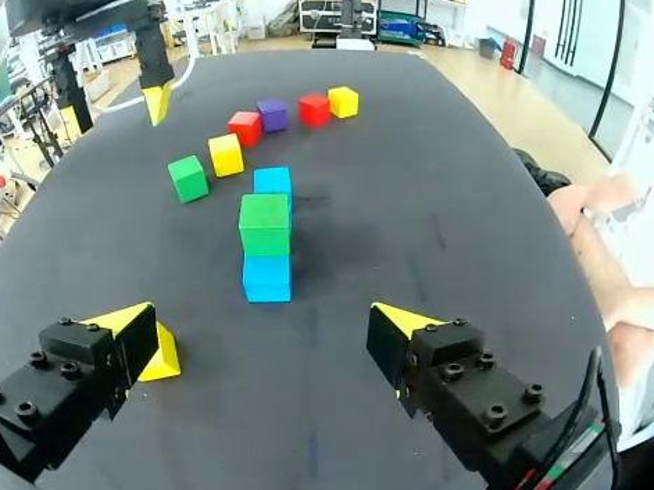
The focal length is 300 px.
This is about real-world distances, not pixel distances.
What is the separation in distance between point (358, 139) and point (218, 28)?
3131 millimetres

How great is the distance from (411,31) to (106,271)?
4207 mm

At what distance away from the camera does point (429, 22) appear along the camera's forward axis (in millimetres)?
3140

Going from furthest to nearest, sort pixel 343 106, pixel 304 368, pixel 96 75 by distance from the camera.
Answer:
pixel 96 75, pixel 343 106, pixel 304 368

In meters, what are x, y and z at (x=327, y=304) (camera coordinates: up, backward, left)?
(-0.042, -0.207, -0.001)

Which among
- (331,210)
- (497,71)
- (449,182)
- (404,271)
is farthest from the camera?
(497,71)

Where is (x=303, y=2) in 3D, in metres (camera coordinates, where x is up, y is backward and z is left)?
(2.861, -2.610, 0.141)

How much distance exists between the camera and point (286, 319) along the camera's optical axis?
7.77 inches

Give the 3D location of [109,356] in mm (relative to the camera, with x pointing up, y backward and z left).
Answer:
(-33, -60, 56)

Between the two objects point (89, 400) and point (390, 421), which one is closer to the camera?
point (89, 400)

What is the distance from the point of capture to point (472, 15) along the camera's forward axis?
9.914ft

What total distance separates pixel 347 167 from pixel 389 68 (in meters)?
0.346

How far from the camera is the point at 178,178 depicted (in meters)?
0.236

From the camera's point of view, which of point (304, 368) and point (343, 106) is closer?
point (304, 368)

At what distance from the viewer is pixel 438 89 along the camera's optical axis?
45.2 centimetres

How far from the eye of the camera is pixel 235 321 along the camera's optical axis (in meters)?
0.193

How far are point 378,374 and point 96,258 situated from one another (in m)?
0.253

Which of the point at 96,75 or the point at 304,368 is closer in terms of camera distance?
the point at 304,368

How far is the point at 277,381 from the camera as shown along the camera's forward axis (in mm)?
171

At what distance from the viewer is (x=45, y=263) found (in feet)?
0.639

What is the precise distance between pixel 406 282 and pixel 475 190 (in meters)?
0.149

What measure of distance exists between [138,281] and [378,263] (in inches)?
7.64

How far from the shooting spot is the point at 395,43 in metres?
3.070
